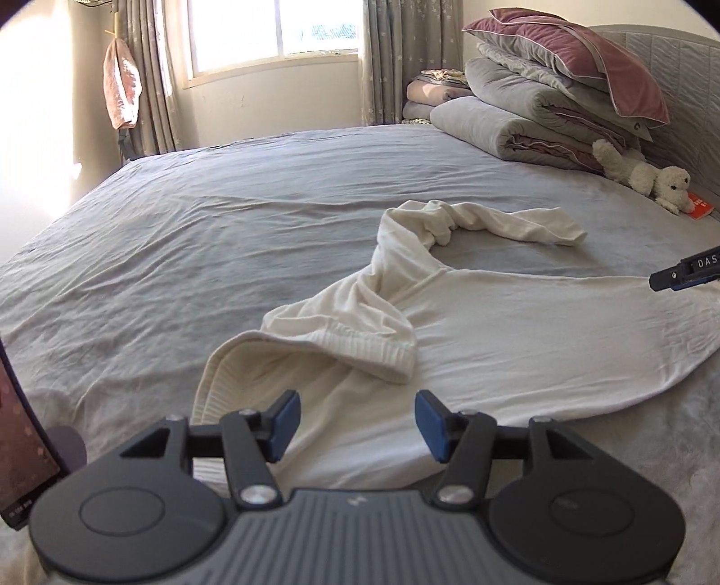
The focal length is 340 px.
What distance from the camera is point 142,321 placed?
281mm

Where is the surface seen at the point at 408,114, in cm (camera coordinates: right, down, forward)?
(35.2, -140.5, 202.0)

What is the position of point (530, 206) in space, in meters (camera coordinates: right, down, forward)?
(0.287, -0.185, 0.488)

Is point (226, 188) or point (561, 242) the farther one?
point (226, 188)

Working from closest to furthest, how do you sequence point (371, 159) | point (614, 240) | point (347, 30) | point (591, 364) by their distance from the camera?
point (591, 364), point (614, 240), point (371, 159), point (347, 30)

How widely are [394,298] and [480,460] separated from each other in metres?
0.214

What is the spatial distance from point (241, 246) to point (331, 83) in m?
2.269

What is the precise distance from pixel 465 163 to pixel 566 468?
80.4 cm

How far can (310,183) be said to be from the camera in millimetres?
605

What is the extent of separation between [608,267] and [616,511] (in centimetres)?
39.6

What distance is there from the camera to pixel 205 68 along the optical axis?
180.6cm

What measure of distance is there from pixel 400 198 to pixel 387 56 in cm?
210.2

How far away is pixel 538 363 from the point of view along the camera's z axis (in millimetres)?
217

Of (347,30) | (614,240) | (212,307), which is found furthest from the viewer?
(347,30)

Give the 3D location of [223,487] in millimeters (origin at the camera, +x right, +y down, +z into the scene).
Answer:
(-71, 89, 151)

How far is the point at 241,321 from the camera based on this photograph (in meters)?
0.272

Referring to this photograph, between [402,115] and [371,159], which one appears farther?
[402,115]

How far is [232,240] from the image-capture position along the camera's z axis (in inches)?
16.35

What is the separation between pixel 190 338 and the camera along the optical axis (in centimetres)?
25.8

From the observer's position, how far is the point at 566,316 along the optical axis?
0.843 feet

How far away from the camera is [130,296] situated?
12.62 inches

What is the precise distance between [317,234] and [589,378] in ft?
1.104

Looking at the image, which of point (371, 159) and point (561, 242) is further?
point (371, 159)
